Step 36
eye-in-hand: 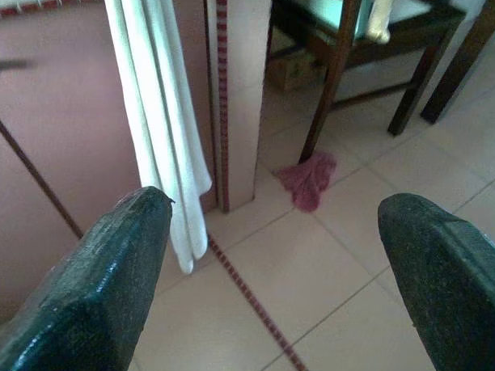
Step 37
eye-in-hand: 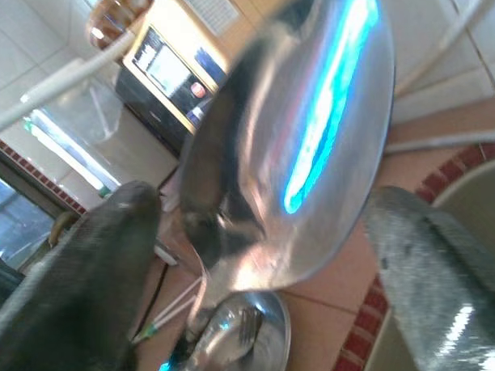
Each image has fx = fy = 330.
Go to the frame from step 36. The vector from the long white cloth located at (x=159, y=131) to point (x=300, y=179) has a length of 0.692 m.
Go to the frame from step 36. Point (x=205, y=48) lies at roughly 0.579 m from the camera.
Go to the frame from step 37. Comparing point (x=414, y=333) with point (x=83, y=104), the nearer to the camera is point (x=414, y=333).
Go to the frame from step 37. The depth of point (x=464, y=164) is 0.305 m.
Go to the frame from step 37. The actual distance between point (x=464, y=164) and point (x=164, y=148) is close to 0.402 m.
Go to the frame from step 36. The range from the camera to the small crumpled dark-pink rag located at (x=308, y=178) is 1.106 m.
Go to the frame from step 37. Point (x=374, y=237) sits 0.091 m from the camera.
